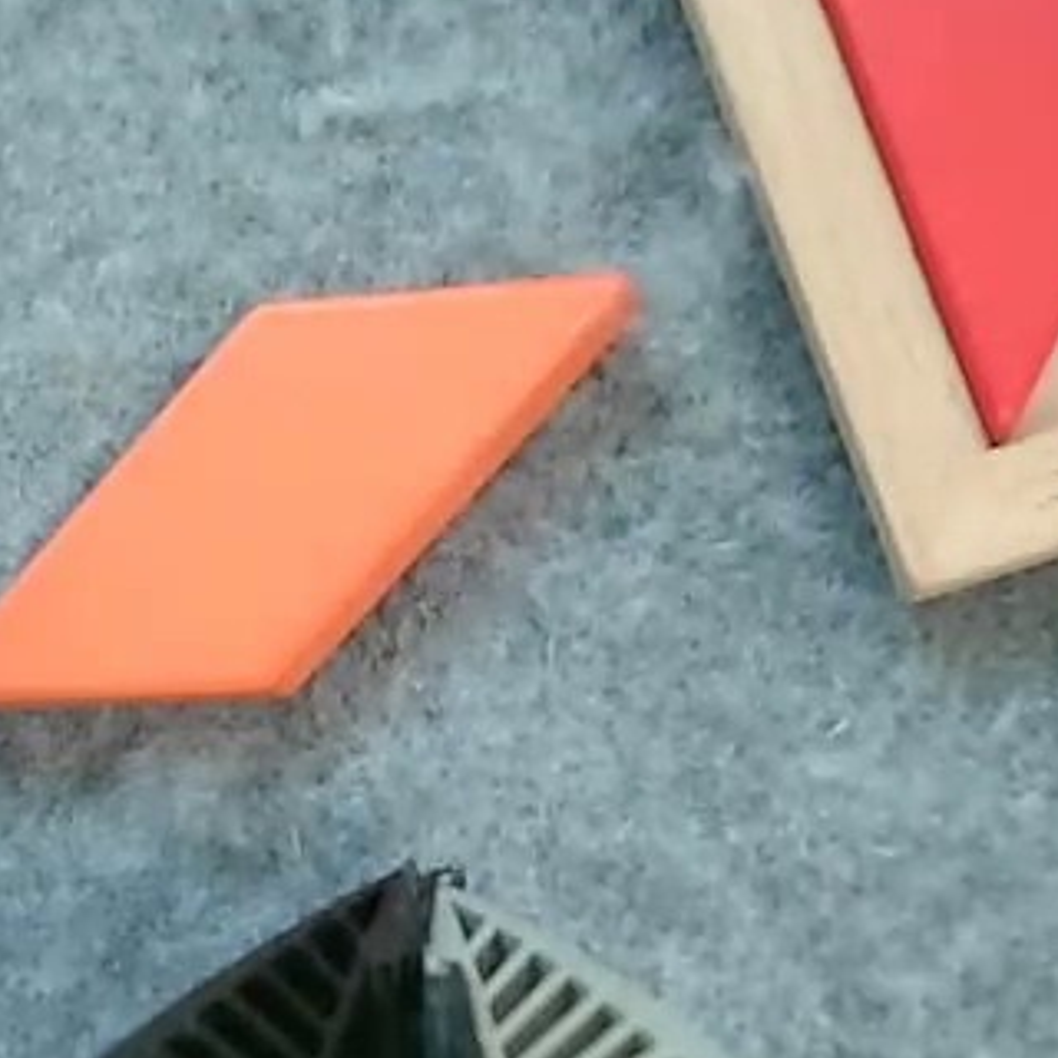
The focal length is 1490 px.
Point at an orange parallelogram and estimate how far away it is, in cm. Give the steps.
Location: (289, 490)
Opposite edges: (174, 397), (388, 590)
Size in the image = sqrt((388 - 174)^2 + (590 - 397)^2) = 288 px
Actual size: about 2.6 cm
Depth = focal length * actual size / size in the image = 1490 * 2.6 / 288 = 13.5 cm
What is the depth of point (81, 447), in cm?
14.5
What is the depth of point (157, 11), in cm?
14.7
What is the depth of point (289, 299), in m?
0.142
